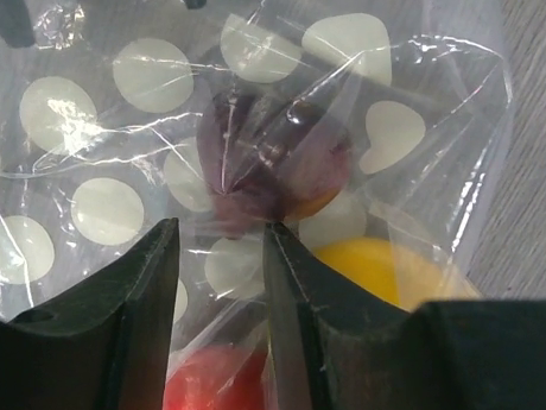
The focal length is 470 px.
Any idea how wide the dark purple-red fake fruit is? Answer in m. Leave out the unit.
0.050
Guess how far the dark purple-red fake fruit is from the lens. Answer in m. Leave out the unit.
0.143
